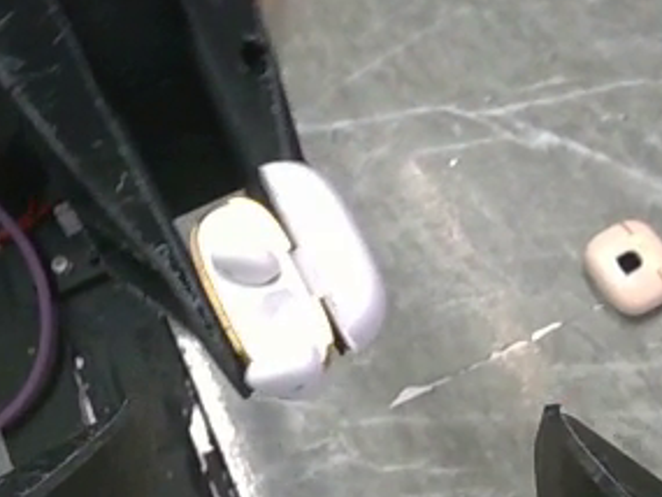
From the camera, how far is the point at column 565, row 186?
The point at column 565, row 186 sits about 56.6 centimeters away.
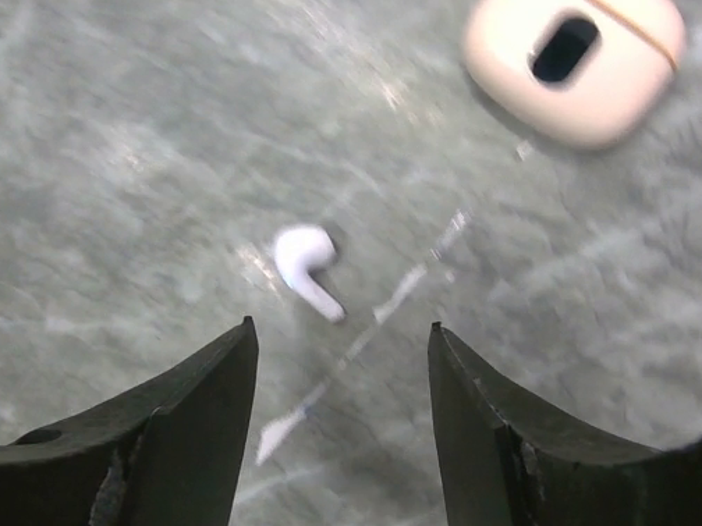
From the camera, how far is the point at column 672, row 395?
The point at column 672, row 395 sits about 16.4 centimeters away.
